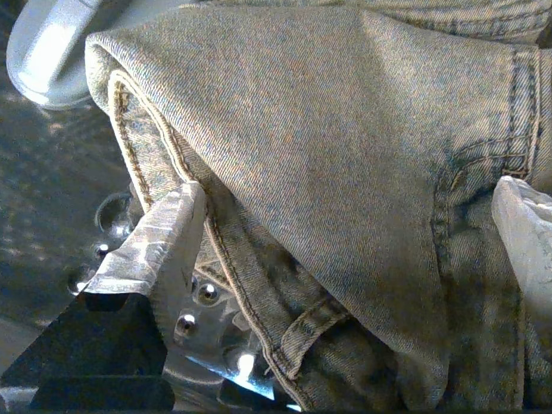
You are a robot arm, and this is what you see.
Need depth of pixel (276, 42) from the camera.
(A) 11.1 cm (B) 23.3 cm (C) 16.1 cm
C
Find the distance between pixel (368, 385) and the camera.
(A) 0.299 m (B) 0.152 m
B
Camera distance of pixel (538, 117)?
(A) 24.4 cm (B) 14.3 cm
B
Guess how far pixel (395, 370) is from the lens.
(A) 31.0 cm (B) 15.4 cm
B
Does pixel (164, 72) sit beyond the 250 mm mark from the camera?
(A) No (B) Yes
A
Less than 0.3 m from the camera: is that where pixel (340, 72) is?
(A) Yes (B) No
A
